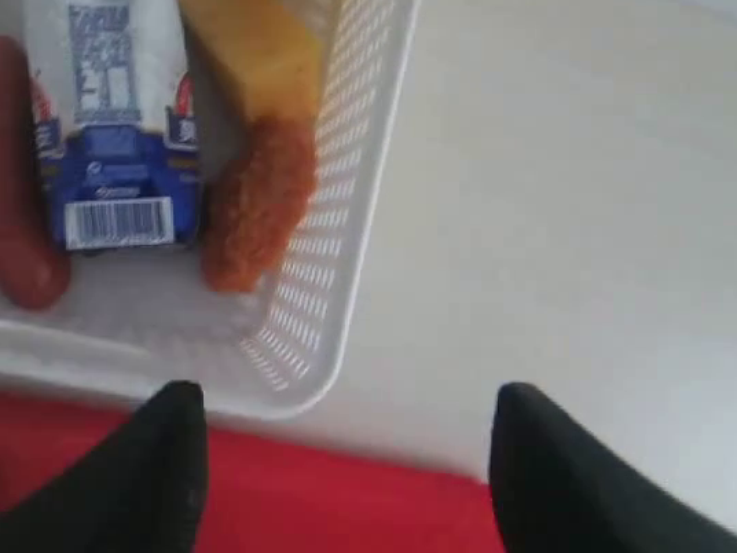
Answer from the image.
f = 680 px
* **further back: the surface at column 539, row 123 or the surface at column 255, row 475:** The surface at column 539, row 123.
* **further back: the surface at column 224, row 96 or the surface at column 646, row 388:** The surface at column 646, row 388.
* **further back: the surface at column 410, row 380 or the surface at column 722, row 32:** The surface at column 722, row 32.
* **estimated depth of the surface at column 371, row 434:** 0.286 m.
